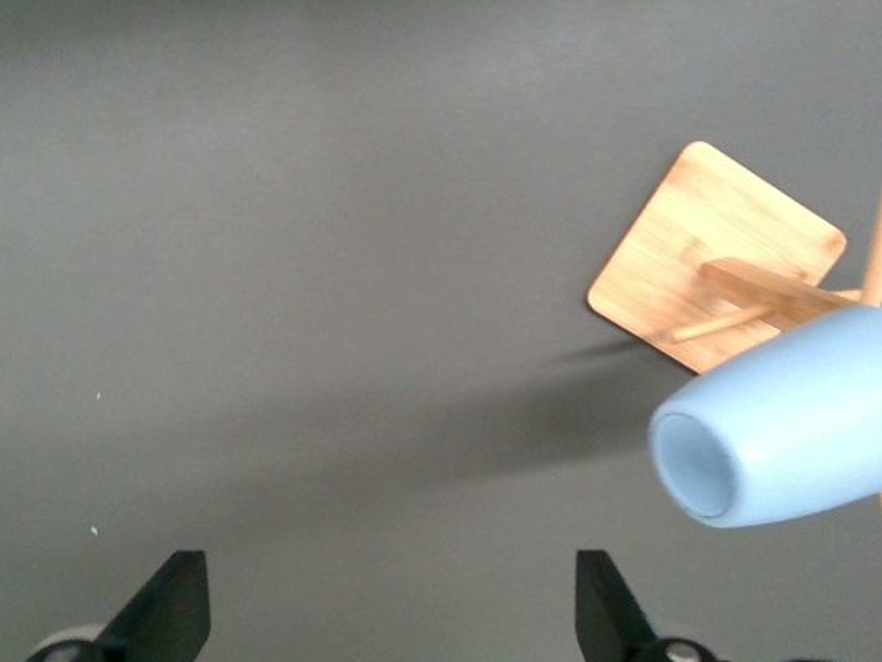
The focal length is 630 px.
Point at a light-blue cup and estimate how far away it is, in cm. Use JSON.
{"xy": [817, 421], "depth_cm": 23.2}
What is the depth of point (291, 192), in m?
0.542
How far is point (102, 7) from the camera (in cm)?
51.4
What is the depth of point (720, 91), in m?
0.499
